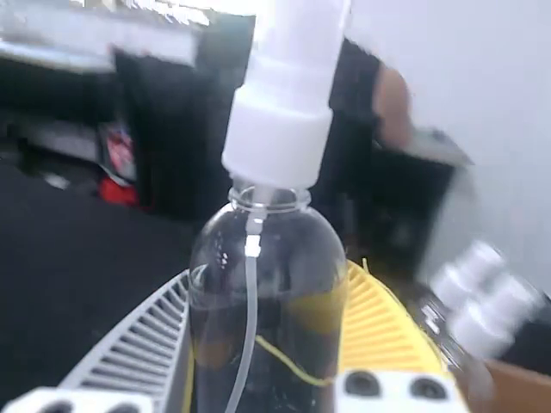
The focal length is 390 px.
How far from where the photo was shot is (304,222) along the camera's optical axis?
9.7cm

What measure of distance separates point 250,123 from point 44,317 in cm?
31.3

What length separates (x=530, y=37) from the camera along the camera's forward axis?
54.73 inches

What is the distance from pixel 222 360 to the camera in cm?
9.9

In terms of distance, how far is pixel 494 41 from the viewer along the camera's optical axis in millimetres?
1460

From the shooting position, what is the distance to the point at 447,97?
62.52 inches

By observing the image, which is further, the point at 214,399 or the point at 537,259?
the point at 537,259

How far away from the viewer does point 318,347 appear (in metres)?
0.098

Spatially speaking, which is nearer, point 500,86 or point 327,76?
point 327,76

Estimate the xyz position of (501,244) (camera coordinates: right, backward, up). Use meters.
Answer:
(0.919, -1.540, -0.167)

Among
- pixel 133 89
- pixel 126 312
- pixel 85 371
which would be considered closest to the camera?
pixel 85 371

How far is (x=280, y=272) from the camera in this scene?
9.3 centimetres

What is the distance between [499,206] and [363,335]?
1.691 m

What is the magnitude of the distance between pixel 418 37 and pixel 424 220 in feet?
2.436

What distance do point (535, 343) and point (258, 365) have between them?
1.508ft

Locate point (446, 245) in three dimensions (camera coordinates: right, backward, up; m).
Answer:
(0.778, -1.703, -0.188)

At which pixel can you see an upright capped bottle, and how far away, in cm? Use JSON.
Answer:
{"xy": [263, 285], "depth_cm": 9.3}

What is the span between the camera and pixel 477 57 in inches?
59.20
